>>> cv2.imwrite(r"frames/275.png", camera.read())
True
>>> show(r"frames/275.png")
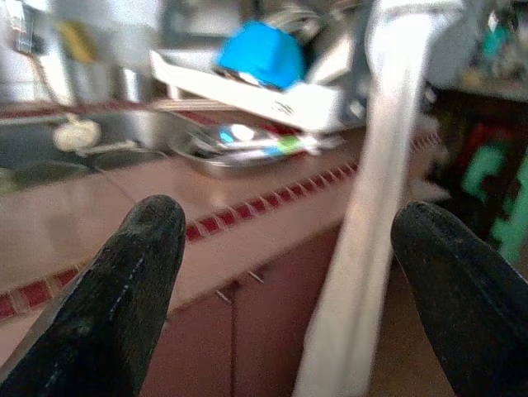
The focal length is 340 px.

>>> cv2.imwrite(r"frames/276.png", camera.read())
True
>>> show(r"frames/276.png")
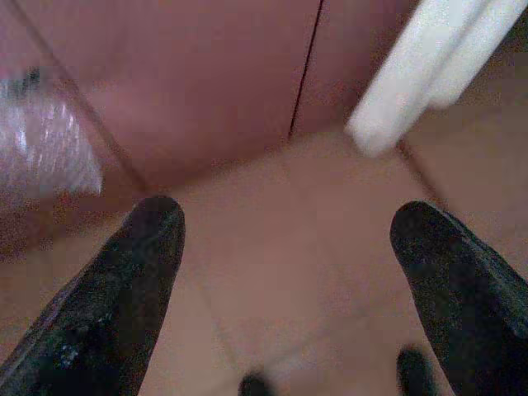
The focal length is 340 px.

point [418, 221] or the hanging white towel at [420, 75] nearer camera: point [418, 221]
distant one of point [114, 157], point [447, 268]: point [114, 157]
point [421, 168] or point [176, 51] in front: point [176, 51]
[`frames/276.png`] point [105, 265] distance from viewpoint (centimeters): 6.6
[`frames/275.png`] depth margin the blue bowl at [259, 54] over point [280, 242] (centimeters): 6.1
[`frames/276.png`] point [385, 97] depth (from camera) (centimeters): 62.2
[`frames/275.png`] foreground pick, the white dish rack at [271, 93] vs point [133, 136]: white dish rack at [271, 93]
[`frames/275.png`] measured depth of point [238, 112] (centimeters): 56.5
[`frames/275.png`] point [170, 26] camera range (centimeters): 68.9
